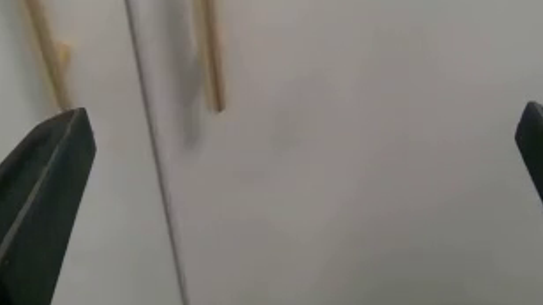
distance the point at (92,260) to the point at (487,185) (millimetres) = 280
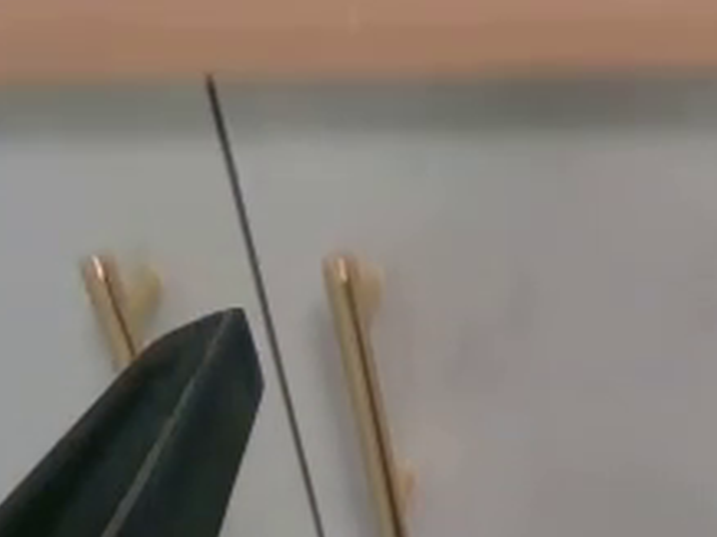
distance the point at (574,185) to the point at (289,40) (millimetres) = 95
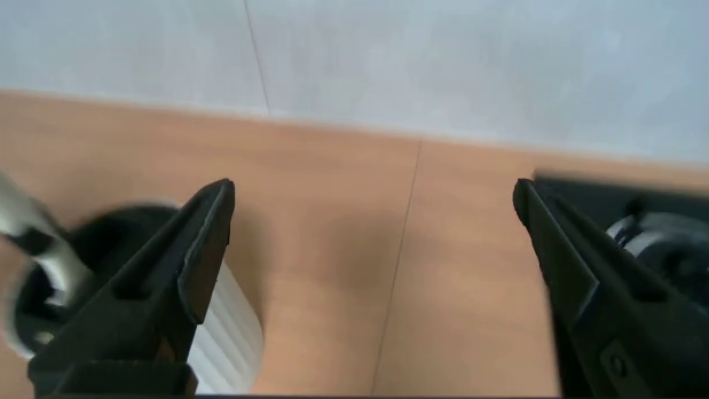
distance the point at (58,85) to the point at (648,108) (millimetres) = 1187
